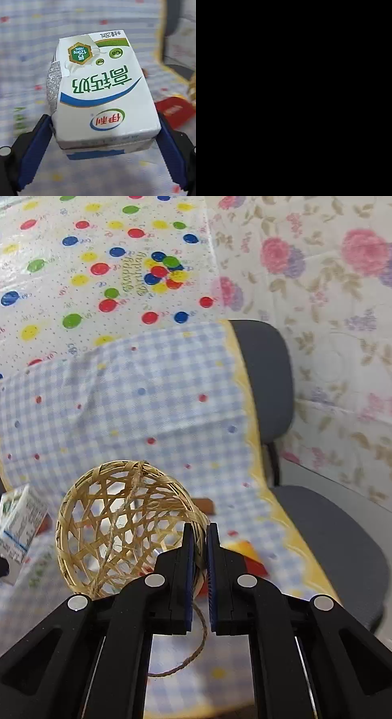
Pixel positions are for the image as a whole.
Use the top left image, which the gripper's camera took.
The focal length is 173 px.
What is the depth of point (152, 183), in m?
0.204
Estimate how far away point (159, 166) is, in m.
0.223
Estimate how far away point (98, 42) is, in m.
0.142
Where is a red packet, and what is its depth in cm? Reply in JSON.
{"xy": [175, 112], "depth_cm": 32.2}
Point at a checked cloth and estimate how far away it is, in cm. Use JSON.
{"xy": [52, 3], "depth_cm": 34.4}
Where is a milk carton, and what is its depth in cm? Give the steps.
Position in the image: (100, 92)
Edge pixels: (49, 103), (148, 86)
Span in the image = sqrt((148 - 49)^2 + (103 - 86)^2) = 100 px
True span: about 6.5 cm
Depth = focal length * true span / span in the image = 173 * 6.5 / 100 = 11.2 cm
